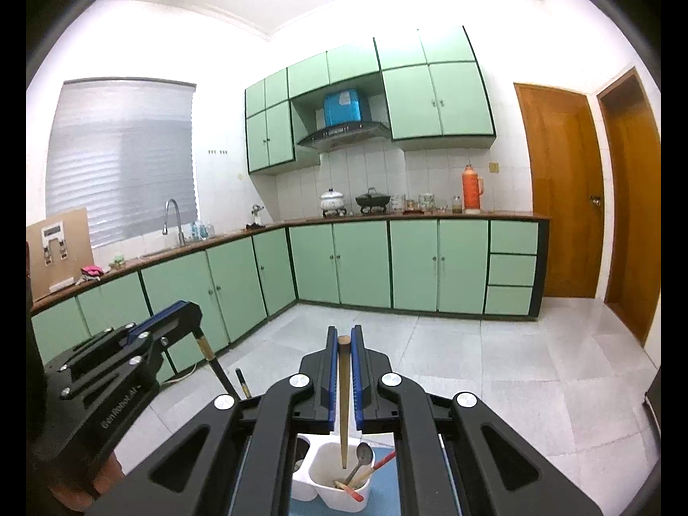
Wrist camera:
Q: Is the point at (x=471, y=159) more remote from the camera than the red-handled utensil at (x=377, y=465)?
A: Yes.
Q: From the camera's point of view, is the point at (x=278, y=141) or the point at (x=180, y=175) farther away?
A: point at (x=278, y=141)
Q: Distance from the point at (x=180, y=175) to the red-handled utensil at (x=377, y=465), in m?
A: 2.25
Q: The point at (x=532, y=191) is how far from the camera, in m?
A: 1.58
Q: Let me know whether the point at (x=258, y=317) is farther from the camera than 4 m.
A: No.
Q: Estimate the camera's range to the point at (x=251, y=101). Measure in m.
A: 2.02
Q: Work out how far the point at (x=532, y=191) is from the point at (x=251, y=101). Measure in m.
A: 2.91
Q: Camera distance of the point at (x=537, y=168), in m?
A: 1.49
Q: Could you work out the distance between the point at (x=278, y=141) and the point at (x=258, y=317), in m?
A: 1.61
